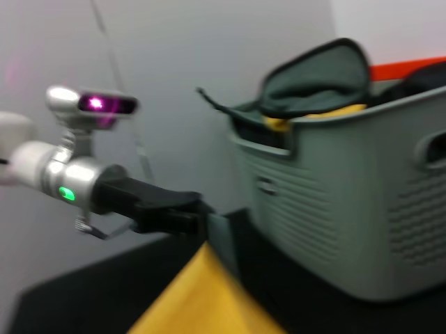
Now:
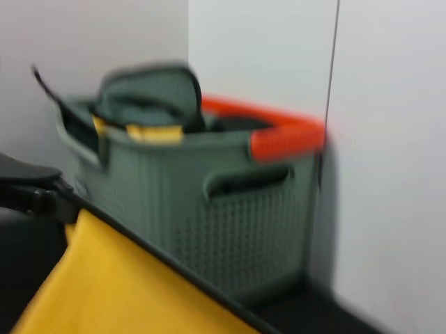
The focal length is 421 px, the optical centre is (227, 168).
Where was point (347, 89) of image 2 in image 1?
out of view
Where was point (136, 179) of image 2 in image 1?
[335, 161]
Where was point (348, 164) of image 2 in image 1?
out of view
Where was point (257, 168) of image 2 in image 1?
out of view
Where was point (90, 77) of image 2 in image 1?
[246, 83]
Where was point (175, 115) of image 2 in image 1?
[346, 94]
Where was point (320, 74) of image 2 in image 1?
out of view
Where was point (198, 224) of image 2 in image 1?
[417, 198]
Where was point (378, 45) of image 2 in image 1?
out of view
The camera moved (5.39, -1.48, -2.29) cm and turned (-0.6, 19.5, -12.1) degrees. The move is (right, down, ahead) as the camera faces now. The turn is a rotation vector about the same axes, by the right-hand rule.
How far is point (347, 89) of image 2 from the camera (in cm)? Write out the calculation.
Match in image 1: out of view, so can't triangulate
Estimated depth ≈ 48.5 cm
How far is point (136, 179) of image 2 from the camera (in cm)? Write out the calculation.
Match in image 1: (335, 161)
Lens distortion: small
Without the rotation = (335, 161) rotated by (0.6, -19.5, 12.1) degrees = (190, 164)
Disparity in x = 190 - 136 = 54 px
Pixels from centre = 190 - 227 = -37 px
Depth = (focal length × move right - pixels from centre × move ahead) / disparity = (421 × 5.39 - (-37) × (-2.29)) / 54 = (2269.19 - 84.73) / 54 = 2184.46 / 54 = 40.5 cm
